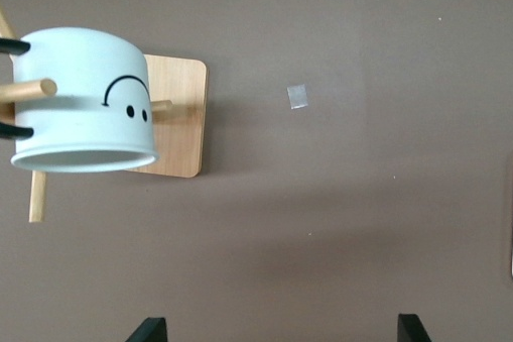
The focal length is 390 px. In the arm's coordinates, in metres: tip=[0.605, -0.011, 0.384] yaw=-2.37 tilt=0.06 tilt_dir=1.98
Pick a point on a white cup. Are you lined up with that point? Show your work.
White cup: pixel (92, 127)
Where the gripper would land: (308, 180)
Error right in the image ≈ -0.134 m
Error up in the image ≈ 0.083 m
Image right, in the arm's axes = (cos(yaw), sin(yaw)) = (cos(-2.37), sin(-2.37)) = (-0.717, -0.697)
Image up, in the arm's axes = (-sin(yaw), cos(yaw)) = (0.697, -0.717)
Move = error right × image right + error up × image up = -0.134 × (-0.717, -0.697) + 0.083 × (0.697, -0.717) = (0.154, 0.034) m
Goal = tip + move = (0.605, -0.011) + (0.154, 0.034) = (0.759, 0.023) m
Distance to move = √(0.154² + 0.034²) = 0.158 m
Lined up (within 0.02 m)? 0.158 ≥ 0.02, so no
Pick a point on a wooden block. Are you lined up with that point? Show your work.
Wooden block: pixel (177, 79)
Where the gripper would land: (308, 180)
Error right in the image ≈ -0.174 m
Error up in the image ≈ 0.143 m
Image right, in the arm's axes = (cos(yaw), sin(yaw)) = (cos(-2.37), sin(-2.37)) = (-0.717, -0.697)
Image up, in the arm's axes = (-sin(yaw), cos(yaw)) = (0.697, -0.717)
Move = error right × image right + error up × image up = -0.174 × (-0.717, -0.697) + 0.143 × (0.697, -0.717) = (0.224, 0.019) m
Goal = tip + move = (0.605, -0.011) + (0.224, 0.019) = (0.829, 0.008) m
Distance to move = √(0.224² + 0.019²) = 0.225 m
Lined up (within 0.02 m)? 0.225 ≥ 0.02, so no
